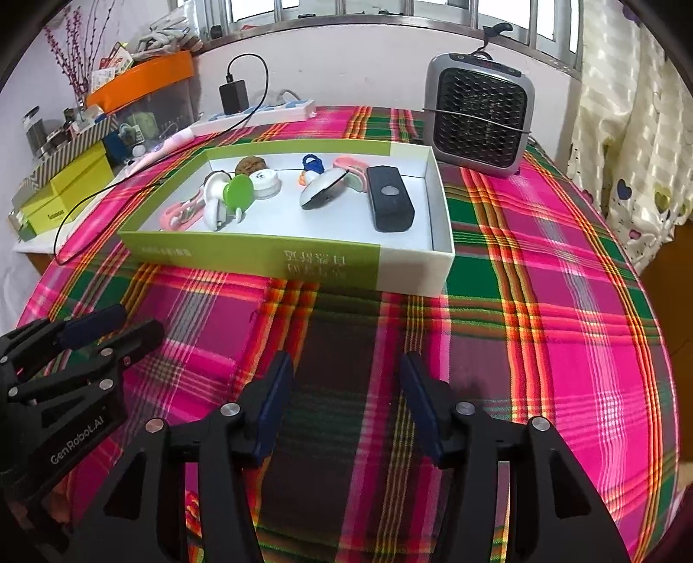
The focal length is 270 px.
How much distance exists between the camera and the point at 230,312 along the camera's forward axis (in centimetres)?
14.7

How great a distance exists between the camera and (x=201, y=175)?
24.3 centimetres

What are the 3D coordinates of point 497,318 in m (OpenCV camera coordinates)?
(0.090, 0.016, 0.138)

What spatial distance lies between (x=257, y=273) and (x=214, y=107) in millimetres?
645

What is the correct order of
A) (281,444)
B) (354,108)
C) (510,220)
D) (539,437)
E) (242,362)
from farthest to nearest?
(354,108) > (510,220) > (242,362) > (281,444) > (539,437)

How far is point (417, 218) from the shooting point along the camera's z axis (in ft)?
0.631

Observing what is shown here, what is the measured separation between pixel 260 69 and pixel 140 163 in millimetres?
346

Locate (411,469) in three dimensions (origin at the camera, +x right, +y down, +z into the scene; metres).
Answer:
(0.029, 0.077, 0.094)

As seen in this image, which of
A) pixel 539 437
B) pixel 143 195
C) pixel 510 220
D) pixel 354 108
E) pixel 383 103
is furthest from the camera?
pixel 383 103

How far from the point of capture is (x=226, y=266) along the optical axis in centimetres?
15.9

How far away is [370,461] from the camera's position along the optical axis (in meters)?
0.097

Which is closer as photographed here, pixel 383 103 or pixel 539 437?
pixel 539 437

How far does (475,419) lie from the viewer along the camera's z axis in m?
0.068

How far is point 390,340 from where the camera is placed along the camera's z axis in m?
0.134

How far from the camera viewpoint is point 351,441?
10.4cm

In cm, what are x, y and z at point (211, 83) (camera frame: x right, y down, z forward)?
(-33.5, -51.8, 45.4)

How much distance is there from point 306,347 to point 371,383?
0.037m

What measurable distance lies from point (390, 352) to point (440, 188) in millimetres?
114

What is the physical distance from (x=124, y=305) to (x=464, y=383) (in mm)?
232

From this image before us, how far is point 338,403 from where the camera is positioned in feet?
0.377

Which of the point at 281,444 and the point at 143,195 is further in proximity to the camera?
the point at 143,195

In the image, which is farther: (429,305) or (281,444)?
(429,305)

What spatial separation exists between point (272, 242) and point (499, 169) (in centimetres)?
24.8
